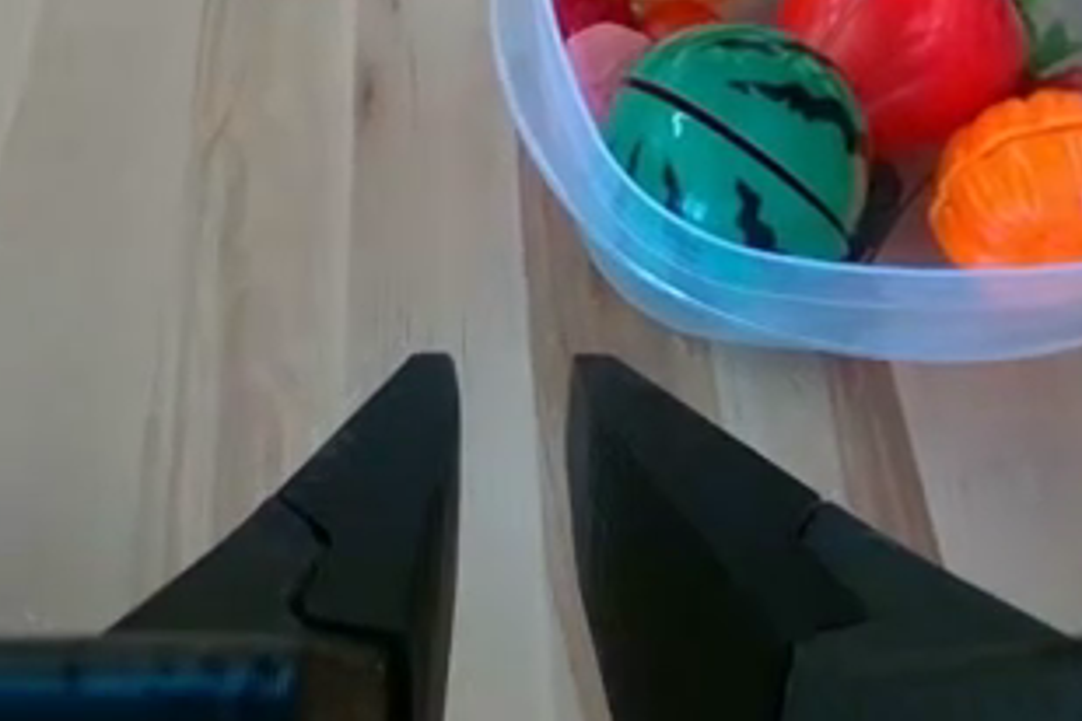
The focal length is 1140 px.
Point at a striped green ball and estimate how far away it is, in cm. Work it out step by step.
Location: (744, 134)
Opposite edges: (613, 100), (865, 163)
Span in pixels = sqrt((865 - 613)^2 + (163 - 100)^2) = 260 px
Physical span: about 5.6 cm
Distance from the camera = focal length * physical span / span in pixels = 1140 * 5.6 / 260 = 24.6 cm
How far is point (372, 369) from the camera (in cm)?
26.4
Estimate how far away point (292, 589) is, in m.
0.06
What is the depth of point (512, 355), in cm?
26.9
